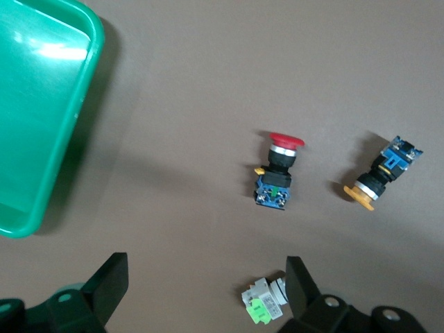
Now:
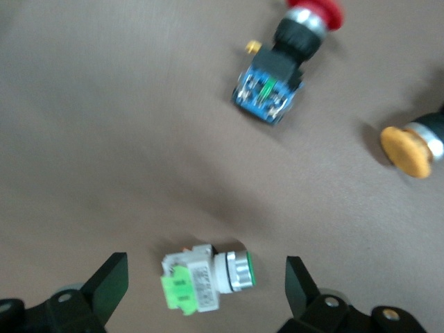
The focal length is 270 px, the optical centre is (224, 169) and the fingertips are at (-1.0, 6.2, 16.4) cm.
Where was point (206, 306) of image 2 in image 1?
[276, 315]
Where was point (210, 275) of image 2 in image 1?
[273, 298]
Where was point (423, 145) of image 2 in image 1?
[366, 195]
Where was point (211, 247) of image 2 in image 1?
[265, 279]
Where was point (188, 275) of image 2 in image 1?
[260, 302]
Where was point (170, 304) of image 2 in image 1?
[255, 321]
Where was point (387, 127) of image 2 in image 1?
[345, 186]
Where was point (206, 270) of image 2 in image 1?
[270, 296]
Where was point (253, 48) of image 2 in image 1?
[260, 173]
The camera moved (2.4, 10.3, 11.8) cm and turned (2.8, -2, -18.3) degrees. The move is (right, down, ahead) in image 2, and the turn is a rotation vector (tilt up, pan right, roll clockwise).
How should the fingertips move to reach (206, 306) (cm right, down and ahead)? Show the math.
Same point in image 1: (276, 315)
Lens distortion: small
Corrected for the turn = (276, 315) rotated by (-2.8, 2, 18.3) degrees = (235, 344)
Shift in y = 344 - 306 = 38 px
Pixels from centre = 344 - 169 = 175 px
Depth = (focal length * move down - pixels from centre * move ahead) / shift = (270 * 10.3 - 175 * 11.8) / 38 = (2781 - 2065) / 38 = 716 / 38 = 18.8 cm
Right of the camera = (x - centre x) * depth / focal length = (206 - 224) * 18.8 / 270 = -1.3 cm
Down from the camera = (y - centre y) * depth / focal length = (306 - 169) * 18.8 / 270 = 9.5 cm
From the fingertips = (right, down, depth) - fingertips = (-1.3, 9.5, 18.8) - (-1.0, 6.2, 16.4) = (-0.3, 3.3, 2.4) cm
Would closing now pinch that exact spot? no
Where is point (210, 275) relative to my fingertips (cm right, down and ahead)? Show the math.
Same point in image 1: (273, 298)
Lens distortion: small
Corrected for the turn = (273, 298) rotated by (-2.8, 2, 18.3) degrees = (237, 326)
Shift in y = 326 - 275 = 51 px
Pixels from centre = 326 - 169 = 157 px
Depth = (focal length * move down - pixels from centre * move ahead) / shift = (270 * 10.3 - 157 * 11.8) / 51 = (2781 - 1852.6) / 51 = 928.4 / 51 = 18.2 cm
Right of the camera = (x - centre x) * depth / focal length = (210 - 224) * 18.2 / 270 = -0.9 cm
Down from the camera = (y - centre y) * depth / focal length = (275 - 169) * 18.2 / 270 = 7.1 cm
From the fingertips = (right, down, depth) - fingertips = (-0.9, 7.1, 18.2) - (-1.0, 6.2, 16.4) = (0.1, 0.9, 1.8) cm
Would closing now pinch that exact spot? no
